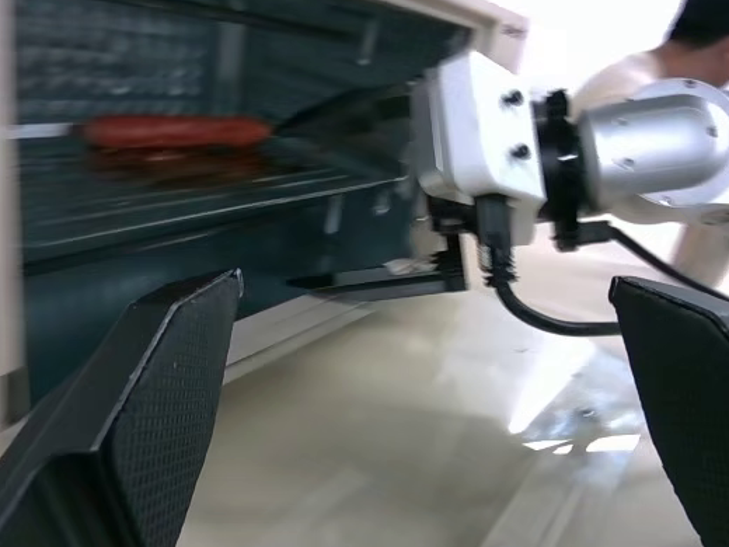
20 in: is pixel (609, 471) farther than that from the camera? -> no
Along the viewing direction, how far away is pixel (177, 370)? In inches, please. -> 3 in
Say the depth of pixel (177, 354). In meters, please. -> 0.07 m
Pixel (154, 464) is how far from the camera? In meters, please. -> 0.07 m
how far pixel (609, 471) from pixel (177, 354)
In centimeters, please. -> 25 cm
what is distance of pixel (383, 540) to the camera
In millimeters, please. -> 208 mm
